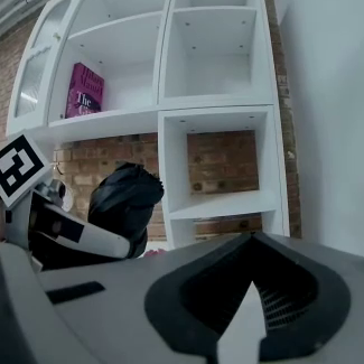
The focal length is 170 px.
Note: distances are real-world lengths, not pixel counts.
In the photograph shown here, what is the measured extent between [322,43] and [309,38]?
98mm

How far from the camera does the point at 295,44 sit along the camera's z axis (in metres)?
0.457

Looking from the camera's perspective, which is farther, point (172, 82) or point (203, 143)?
point (203, 143)

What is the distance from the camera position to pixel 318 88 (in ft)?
1.211

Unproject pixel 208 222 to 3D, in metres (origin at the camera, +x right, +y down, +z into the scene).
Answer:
(0.107, 0.181, 0.765)

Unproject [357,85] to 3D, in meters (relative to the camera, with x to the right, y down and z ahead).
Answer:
(0.388, -0.219, 0.204)

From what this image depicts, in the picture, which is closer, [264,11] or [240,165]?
[264,11]

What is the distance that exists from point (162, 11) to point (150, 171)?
621 mm

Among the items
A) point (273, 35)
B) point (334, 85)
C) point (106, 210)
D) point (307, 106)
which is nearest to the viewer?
point (106, 210)

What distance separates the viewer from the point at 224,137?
2.286 ft

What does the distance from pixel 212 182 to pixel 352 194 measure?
1.755 feet

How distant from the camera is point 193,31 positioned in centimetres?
47.3

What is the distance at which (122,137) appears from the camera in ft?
2.709

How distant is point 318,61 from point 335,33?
0.397 feet

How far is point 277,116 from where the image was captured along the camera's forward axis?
1.130 feet

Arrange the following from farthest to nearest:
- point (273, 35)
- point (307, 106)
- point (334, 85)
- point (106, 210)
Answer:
1. point (273, 35)
2. point (307, 106)
3. point (334, 85)
4. point (106, 210)

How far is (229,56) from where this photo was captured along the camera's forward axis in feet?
1.904

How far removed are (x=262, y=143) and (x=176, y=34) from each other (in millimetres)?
460

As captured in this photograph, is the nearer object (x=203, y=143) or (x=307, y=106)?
(x=307, y=106)

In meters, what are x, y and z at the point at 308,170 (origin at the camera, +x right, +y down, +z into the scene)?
(0.474, -0.028, 0.524)

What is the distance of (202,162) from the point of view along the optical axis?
737 millimetres

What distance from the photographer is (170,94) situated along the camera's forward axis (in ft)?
1.512

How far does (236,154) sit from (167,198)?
0.396 meters
